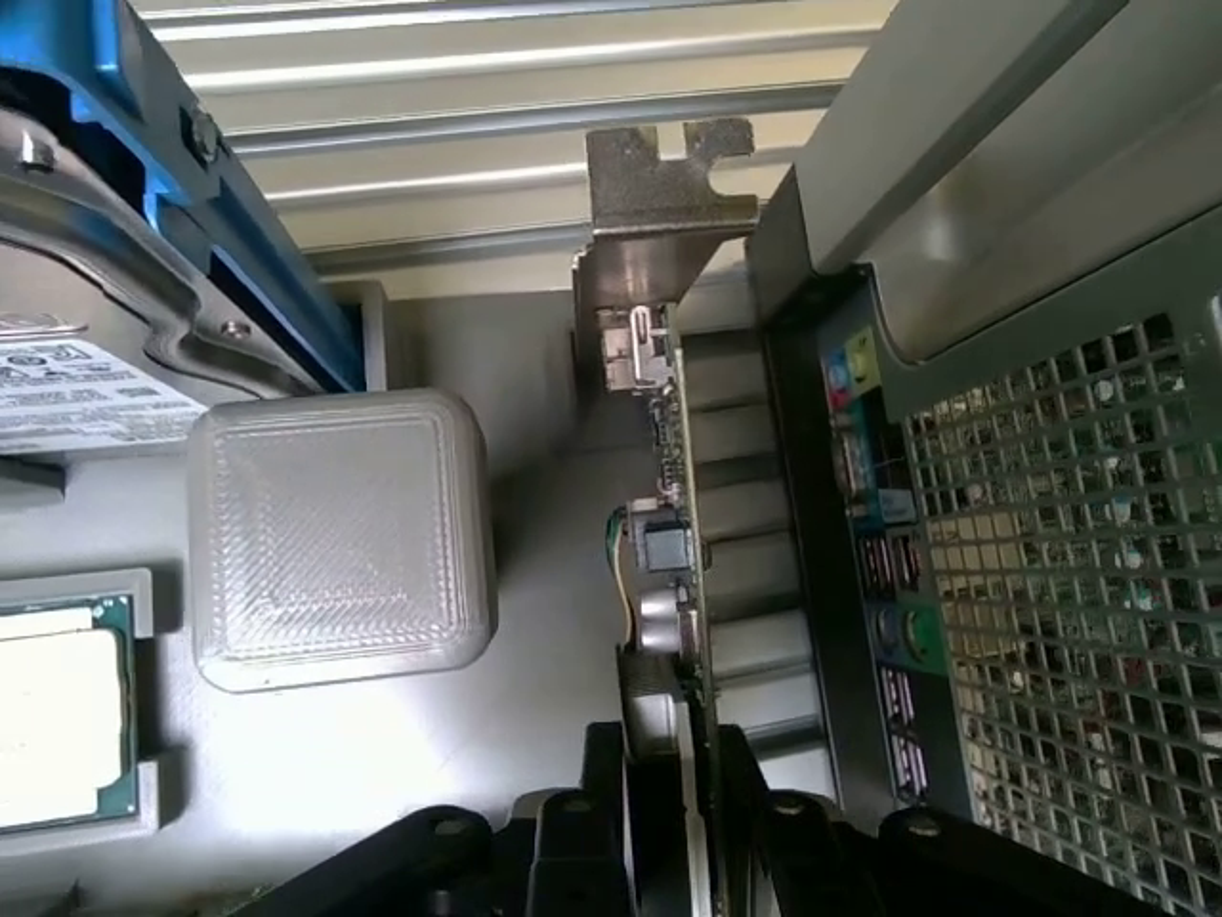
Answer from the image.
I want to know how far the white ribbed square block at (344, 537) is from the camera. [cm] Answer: approximately 7.5 centimetres
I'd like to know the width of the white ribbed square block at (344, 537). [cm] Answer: approximately 3.0 centimetres
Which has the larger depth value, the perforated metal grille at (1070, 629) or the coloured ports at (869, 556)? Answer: the coloured ports
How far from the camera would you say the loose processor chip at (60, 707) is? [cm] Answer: approximately 18.3 centimetres
